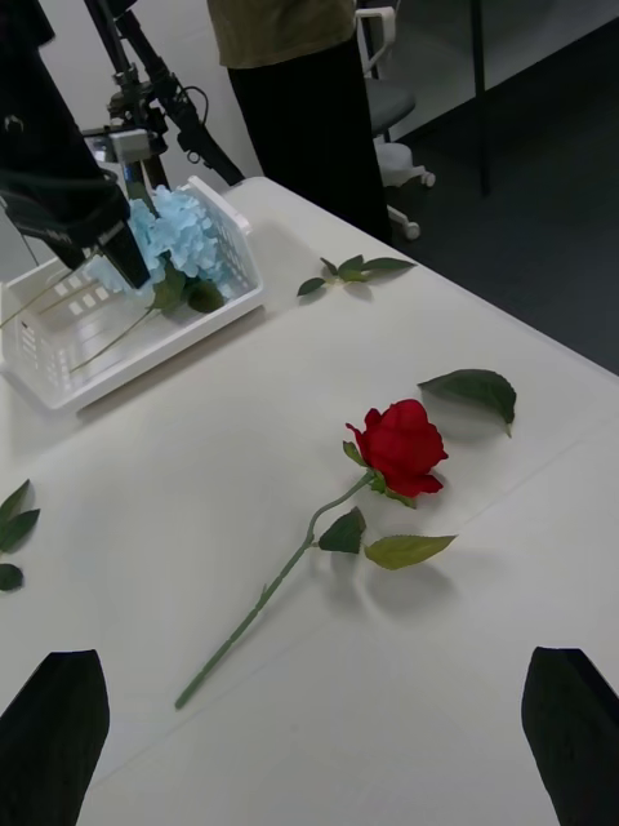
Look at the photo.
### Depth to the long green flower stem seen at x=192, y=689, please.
Roughly 40.6 centimetres.

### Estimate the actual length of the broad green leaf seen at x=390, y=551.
Roughly 5.6 centimetres.

